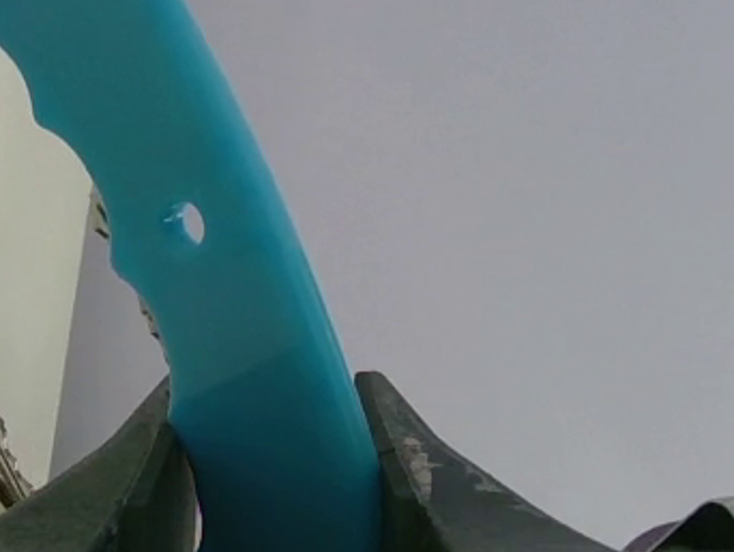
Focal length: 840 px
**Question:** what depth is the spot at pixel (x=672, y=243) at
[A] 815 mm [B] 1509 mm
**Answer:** [A] 815 mm

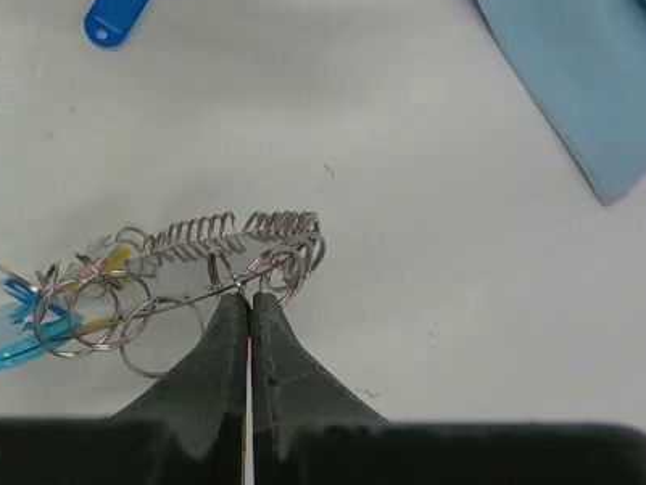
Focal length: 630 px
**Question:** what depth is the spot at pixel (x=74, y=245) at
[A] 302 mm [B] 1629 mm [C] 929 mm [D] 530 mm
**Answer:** [A] 302 mm

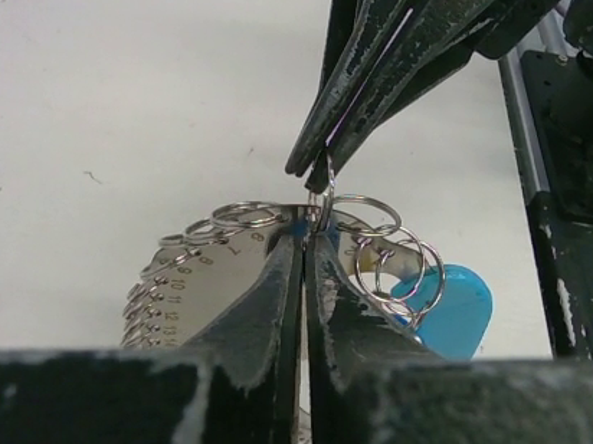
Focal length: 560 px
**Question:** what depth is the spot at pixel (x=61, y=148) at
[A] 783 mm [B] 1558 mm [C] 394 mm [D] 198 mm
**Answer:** [C] 394 mm

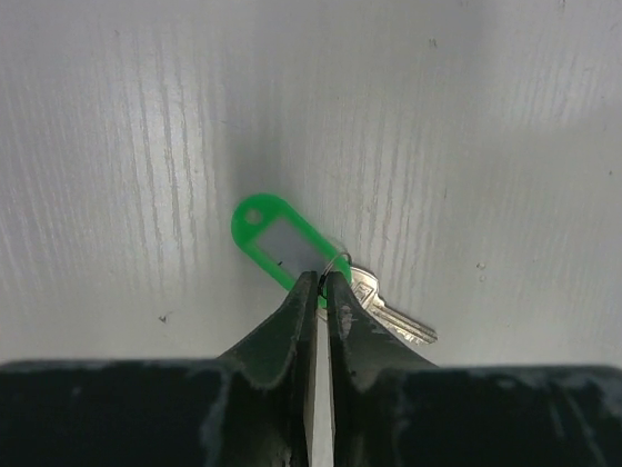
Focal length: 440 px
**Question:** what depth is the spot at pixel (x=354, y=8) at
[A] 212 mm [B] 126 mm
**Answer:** [B] 126 mm

